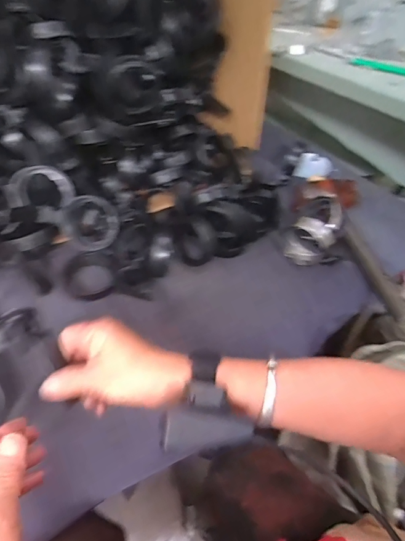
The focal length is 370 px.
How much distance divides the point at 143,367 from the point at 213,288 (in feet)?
0.669

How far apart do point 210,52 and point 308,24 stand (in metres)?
0.231

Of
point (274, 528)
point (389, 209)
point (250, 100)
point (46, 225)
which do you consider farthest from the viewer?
point (389, 209)

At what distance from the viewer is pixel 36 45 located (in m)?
0.463

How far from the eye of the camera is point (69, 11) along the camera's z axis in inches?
19.22

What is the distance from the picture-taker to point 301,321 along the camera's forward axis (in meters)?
0.464

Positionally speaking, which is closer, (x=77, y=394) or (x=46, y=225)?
(x=77, y=394)

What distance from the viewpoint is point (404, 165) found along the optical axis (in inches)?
26.56

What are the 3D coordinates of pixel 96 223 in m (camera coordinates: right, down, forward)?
(-0.142, -0.062, 0.495)

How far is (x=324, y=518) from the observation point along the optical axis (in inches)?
17.03

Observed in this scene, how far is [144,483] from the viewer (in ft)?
2.100

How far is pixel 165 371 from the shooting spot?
0.310m

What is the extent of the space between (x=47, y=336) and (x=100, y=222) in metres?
0.202

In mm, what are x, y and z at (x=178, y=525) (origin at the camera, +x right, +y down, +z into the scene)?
(-47, 489, 709)

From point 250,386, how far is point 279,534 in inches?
8.70

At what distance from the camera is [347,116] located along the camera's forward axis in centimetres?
65.5

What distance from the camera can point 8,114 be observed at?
0.477m

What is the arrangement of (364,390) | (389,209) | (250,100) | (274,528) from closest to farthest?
(364,390) → (274,528) → (250,100) → (389,209)

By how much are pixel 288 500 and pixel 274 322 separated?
20.0 centimetres

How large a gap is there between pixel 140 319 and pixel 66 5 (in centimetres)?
42.2

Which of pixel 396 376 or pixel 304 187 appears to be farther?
pixel 304 187

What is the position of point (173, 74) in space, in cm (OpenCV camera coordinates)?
(-4.4, -29.5, 55.9)

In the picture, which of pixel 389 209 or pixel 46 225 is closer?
pixel 46 225
